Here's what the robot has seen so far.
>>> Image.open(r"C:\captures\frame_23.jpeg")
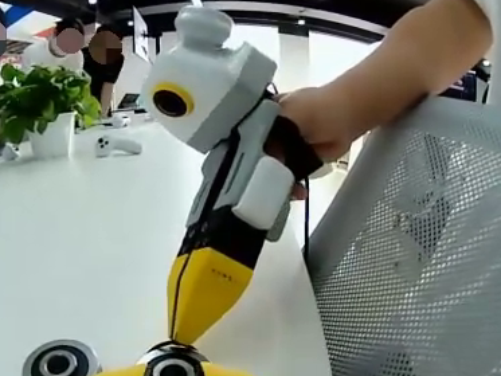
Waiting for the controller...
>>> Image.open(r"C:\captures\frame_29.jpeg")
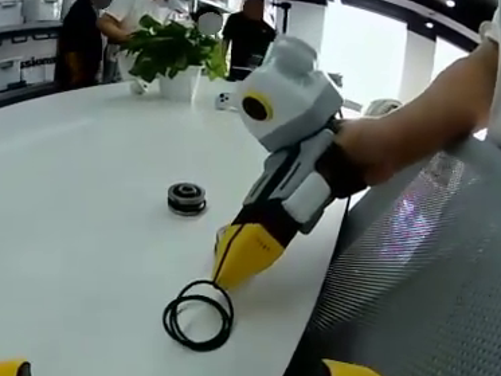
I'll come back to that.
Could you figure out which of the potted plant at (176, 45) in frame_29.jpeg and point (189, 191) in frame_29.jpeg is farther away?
The potted plant at (176, 45) in frame_29.jpeg.
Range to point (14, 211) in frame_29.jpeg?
0.235 m.
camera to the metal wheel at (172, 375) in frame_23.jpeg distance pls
0.104 m.
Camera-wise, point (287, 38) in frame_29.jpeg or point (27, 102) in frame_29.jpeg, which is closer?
Point (287, 38) in frame_29.jpeg.
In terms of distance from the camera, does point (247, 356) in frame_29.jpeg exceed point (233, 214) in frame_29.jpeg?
No.
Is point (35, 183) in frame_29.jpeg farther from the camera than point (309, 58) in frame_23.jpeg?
No.
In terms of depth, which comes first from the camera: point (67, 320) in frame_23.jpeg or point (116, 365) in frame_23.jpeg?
Point (116, 365) in frame_23.jpeg.
